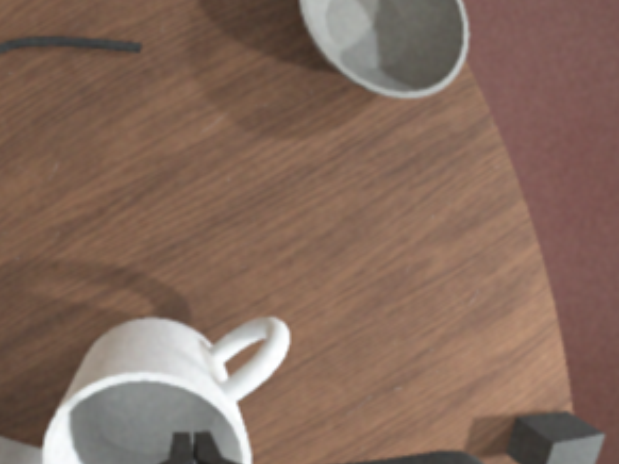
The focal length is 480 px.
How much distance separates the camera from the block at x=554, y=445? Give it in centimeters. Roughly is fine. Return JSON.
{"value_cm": 27}
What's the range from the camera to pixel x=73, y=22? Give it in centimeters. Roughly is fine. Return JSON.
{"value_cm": 22}
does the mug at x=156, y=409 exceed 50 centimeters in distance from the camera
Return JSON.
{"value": false}
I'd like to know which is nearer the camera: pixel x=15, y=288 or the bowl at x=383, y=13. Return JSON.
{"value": "pixel x=15, y=288"}
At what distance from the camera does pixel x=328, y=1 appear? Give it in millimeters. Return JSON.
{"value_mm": 254}
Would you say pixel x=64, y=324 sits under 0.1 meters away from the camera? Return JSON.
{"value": false}
